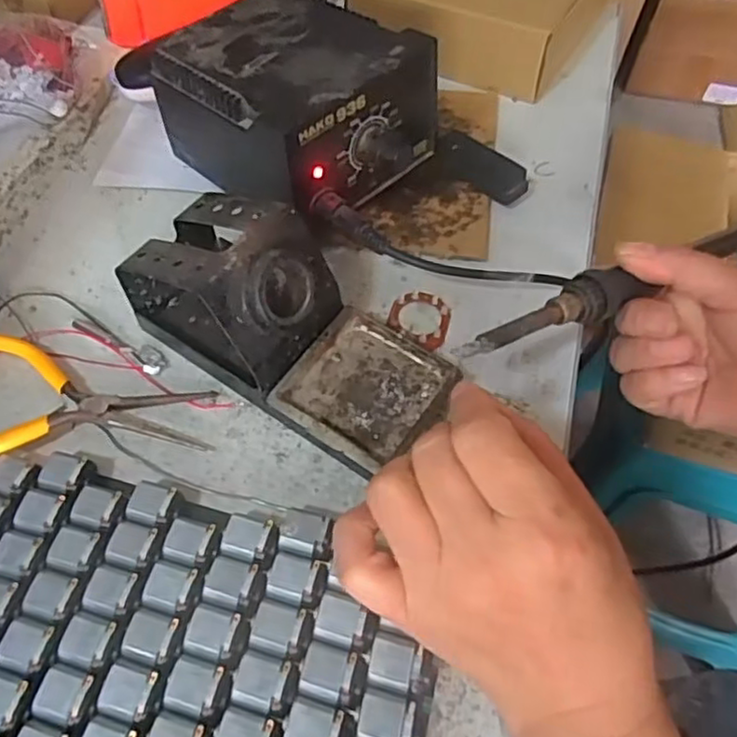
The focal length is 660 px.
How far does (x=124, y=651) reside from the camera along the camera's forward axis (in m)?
0.26

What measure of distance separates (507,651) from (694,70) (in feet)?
5.83

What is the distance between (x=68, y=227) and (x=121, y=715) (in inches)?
11.33

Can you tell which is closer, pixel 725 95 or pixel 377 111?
pixel 377 111

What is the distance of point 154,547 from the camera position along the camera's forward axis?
0.924 ft

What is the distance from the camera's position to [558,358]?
35.7 cm

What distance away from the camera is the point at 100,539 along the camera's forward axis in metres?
0.28

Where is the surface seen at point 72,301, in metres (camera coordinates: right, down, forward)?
(-0.175, -0.040, 0.373)

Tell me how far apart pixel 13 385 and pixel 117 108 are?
0.803 ft

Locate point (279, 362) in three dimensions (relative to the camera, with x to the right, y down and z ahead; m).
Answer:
(-0.045, -0.003, 0.323)

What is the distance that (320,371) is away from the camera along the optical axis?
336mm

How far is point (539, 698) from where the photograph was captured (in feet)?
0.78

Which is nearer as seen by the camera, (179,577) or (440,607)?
(440,607)

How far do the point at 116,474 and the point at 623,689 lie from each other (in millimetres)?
225

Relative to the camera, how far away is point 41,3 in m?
0.49

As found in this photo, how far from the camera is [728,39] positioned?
62.70 inches

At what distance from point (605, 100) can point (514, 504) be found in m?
0.38

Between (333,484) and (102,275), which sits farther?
(102,275)

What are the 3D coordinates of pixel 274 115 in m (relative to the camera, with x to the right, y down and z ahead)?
(-0.049, -0.131, 0.332)

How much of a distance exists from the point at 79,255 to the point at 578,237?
0.992ft

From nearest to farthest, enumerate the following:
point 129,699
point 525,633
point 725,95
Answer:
point 525,633, point 129,699, point 725,95

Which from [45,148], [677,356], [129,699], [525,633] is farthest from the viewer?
[45,148]

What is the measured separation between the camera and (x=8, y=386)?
0.34m
